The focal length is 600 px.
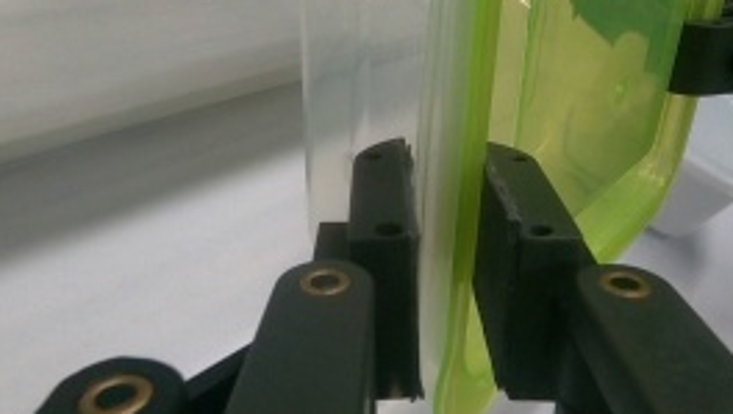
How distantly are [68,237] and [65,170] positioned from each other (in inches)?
1.33

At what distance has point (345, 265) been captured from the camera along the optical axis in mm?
78

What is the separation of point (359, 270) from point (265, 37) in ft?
0.96

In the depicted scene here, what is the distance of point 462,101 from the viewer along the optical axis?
96mm

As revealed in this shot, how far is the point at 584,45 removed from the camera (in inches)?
6.66

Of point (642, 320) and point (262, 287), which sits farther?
point (262, 287)

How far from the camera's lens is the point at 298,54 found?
34.8 cm

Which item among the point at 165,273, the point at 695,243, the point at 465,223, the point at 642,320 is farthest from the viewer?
the point at 695,243

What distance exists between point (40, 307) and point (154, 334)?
41 millimetres

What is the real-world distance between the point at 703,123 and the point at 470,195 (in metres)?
0.34

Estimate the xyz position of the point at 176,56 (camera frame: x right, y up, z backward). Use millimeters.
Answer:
(-95, 75, -309)

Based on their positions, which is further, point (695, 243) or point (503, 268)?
point (695, 243)

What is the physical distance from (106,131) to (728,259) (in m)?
0.41

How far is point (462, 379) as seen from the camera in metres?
0.12

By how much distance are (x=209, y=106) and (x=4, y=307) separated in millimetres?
137

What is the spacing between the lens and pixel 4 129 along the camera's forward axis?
0.25 metres

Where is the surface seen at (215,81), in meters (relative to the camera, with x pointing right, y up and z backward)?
(-0.076, 0.063, -0.310)

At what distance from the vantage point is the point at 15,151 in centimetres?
24.8

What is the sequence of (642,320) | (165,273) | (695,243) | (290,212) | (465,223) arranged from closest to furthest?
(642,320) < (465,223) < (165,273) < (290,212) < (695,243)

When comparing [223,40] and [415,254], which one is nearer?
[415,254]

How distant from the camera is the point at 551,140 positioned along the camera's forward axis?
17.7 cm

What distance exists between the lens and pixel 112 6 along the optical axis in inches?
12.29

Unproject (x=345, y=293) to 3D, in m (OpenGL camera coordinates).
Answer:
(-0.002, -0.010, -0.073)
